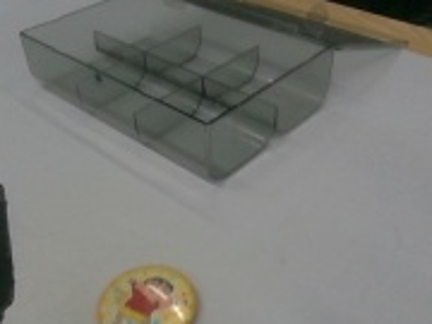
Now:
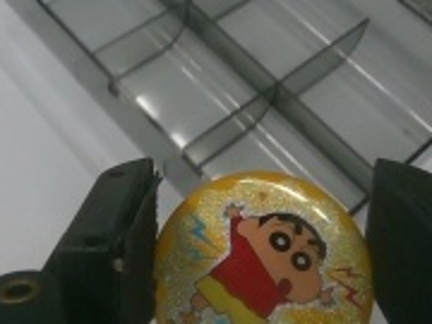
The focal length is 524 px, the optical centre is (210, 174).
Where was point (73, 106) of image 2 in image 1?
[77, 120]
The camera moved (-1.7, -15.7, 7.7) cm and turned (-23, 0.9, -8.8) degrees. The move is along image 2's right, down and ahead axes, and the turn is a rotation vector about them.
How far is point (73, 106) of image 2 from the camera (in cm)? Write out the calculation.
Same point in image 1: (77, 120)
Lens distortion: small
Corrected for the turn = (77, 120) rotated by (23, -0.9, 8.8) degrees = (77, -140)
Parallax in y = -140 − 106 = -246 px
Pixels from centre = -140 − 174 = -314 px
Depth = (focal length × move down − pixels from centre × move ahead) ÷ parallax = (524 × (-15.7) − (-314) × 7.7) ÷ (-246) = (-8226.8 − (-2417.8)) ÷ (-246) = -5809 ÷ (-246) = 23.6 cm
